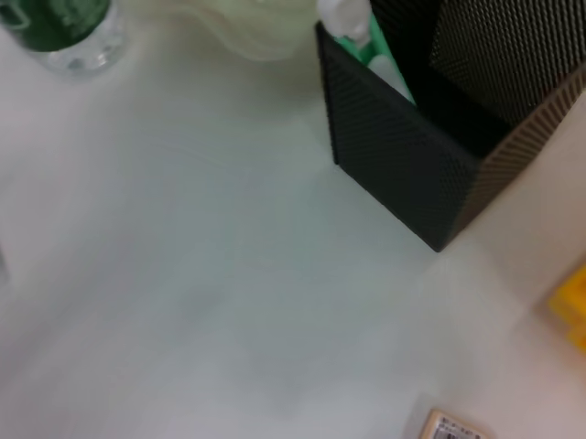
(1) Given 100 millimetres, is the spot at pixel (20, 379) nearer the camera than that? Return a boolean.
Solution: False
(2) Judging from the image, how far is the spot at pixel (438, 131) from the spot at pixel (179, 304) in mm? Reply in plain English.
Solution: Best guess: 157 millimetres.
(3) What's the as-the-crow-flies distance from the spot at pixel (20, 379) to the spot at pixel (28, 185) in mm? Reply in plain English.
Solution: Roughly 104 millimetres in a straight line.
